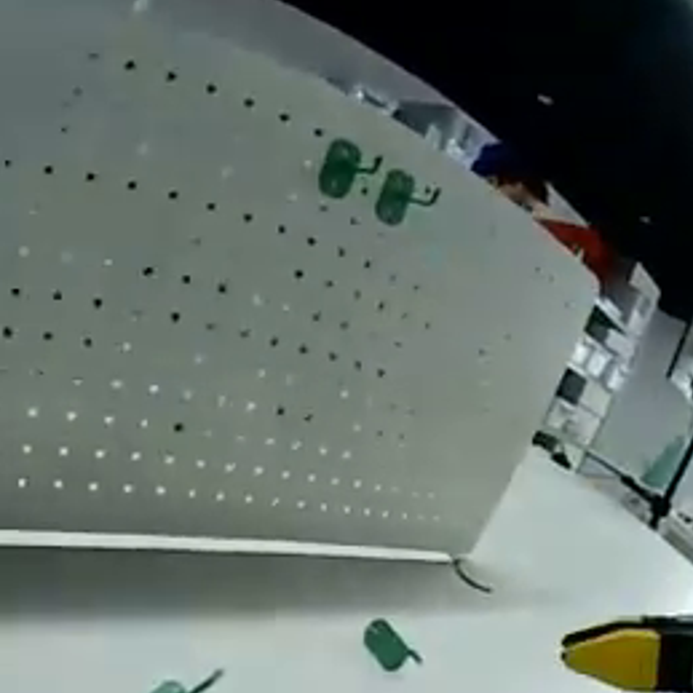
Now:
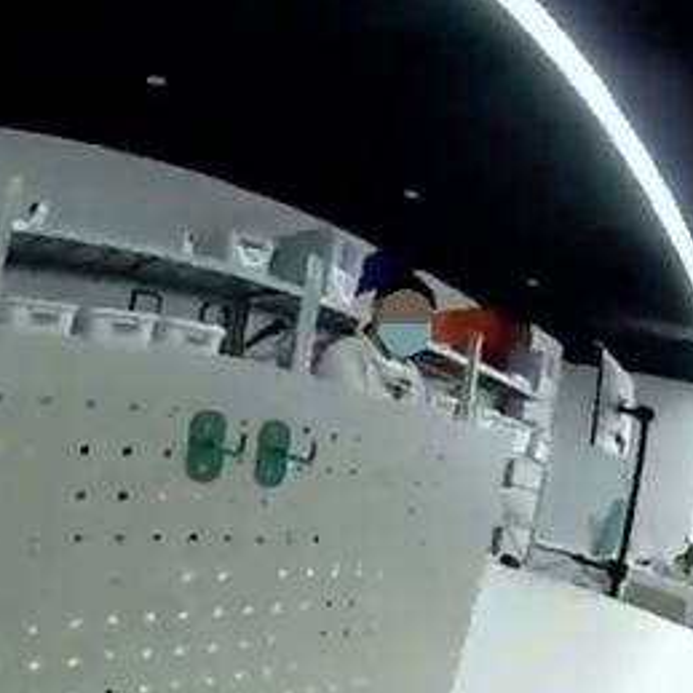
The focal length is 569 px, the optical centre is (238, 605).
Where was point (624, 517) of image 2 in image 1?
[680, 458]
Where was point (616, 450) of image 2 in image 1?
[689, 394]
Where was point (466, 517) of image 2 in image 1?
[549, 334]
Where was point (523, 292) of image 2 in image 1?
[633, 227]
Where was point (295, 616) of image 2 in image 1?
[381, 351]
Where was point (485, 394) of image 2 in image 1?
hidden
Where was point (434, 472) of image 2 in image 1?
[529, 278]
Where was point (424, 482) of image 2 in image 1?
[518, 282]
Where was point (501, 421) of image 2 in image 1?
[584, 335]
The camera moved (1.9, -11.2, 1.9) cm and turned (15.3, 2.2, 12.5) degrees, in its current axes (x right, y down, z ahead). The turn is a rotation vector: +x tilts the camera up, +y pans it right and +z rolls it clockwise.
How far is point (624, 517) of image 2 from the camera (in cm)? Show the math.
Same point in image 1: (680, 458)
Lens distortion: too large to triangulate
Depth ≈ 175.7 cm
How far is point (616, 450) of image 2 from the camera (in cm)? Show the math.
Same point in image 1: (689, 394)
Lens distortion: too large to triangulate
Depth ≈ 179.5 cm
